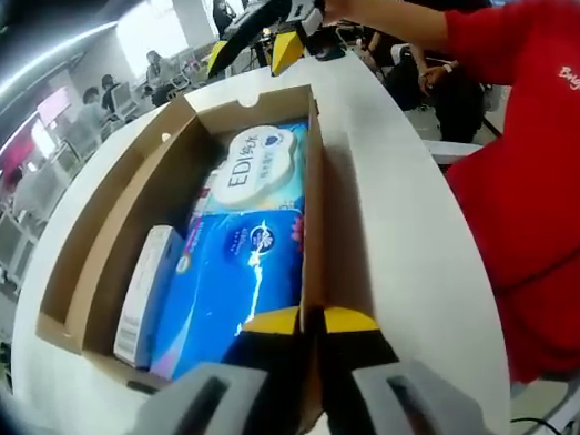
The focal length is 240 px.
the surface at (451,320) distance from viewpoint - 14 centimetres
the surface at (353,107) distance to camera - 36 centimetres
front-most of the surface at (325,104), the surface at (355,119) - the surface at (355,119)
measured depth of the surface at (288,219) - 17 centimetres
the surface at (332,277) observed depth - 19 centimetres
the surface at (426,243) z distance from camera - 18 centimetres
distance from the surface at (353,107) to the surface at (451,320) - 35 centimetres
